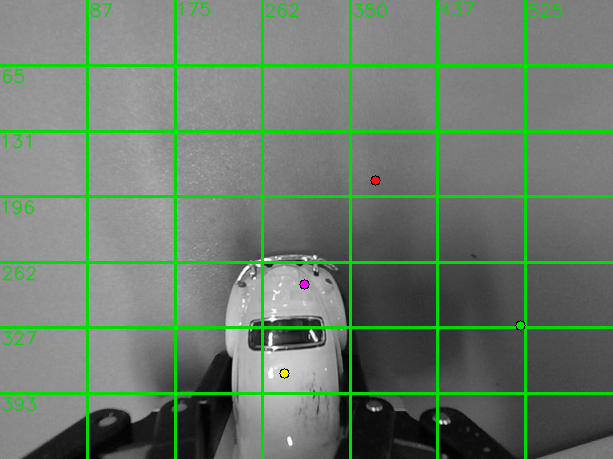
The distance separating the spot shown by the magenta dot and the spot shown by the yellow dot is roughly 0.032 m.
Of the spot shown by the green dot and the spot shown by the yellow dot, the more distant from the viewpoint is the spot shown by the green dot.
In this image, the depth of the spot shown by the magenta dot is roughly 0.135 m.
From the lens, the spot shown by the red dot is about 0.152 m away.
